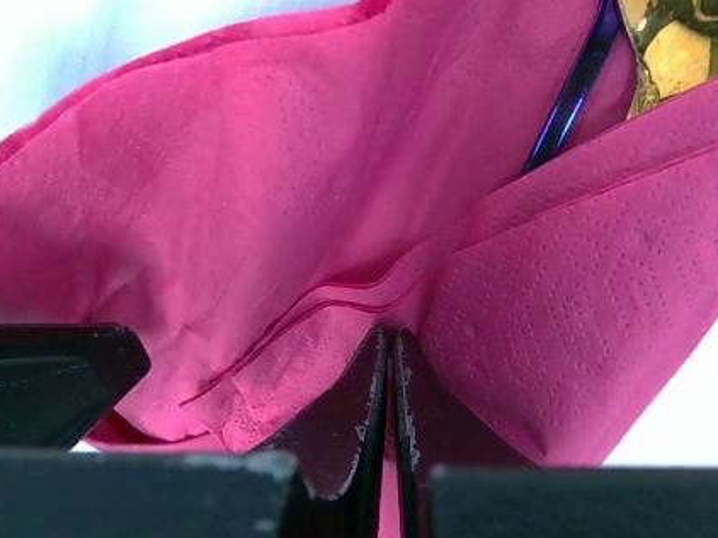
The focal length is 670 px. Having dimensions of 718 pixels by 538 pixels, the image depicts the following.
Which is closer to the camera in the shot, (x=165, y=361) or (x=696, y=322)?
(x=696, y=322)

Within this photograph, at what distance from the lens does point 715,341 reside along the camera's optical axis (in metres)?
0.13

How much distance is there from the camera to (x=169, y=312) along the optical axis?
0.526 feet

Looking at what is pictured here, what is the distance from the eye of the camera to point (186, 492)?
3.5 centimetres

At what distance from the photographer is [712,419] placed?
13.3 cm

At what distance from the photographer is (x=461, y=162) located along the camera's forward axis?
0.13 meters

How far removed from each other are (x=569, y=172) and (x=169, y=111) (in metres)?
0.08

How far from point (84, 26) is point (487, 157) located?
0.10 meters

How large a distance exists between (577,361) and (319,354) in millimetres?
58

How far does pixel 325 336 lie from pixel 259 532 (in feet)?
0.37

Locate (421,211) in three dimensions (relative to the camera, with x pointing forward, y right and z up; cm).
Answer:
(13.7, 1.3, 1.2)

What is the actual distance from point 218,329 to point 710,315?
0.344 ft

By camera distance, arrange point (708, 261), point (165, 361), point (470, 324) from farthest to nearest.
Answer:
point (165, 361), point (470, 324), point (708, 261)

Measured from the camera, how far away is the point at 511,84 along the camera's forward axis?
0.12 metres

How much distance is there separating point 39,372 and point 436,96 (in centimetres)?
8.9

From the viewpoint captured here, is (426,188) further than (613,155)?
Yes

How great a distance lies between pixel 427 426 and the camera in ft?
0.30

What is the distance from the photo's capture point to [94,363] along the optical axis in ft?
0.43

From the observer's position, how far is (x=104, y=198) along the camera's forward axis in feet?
0.51

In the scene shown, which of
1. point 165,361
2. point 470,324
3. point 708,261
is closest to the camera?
point 708,261

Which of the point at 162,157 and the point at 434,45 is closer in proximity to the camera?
the point at 434,45

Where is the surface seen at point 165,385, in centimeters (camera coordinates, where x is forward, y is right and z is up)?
(16.6, -4.7, -2.8)

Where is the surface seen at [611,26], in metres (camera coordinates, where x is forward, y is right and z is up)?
(0.114, 0.044, 0.043)
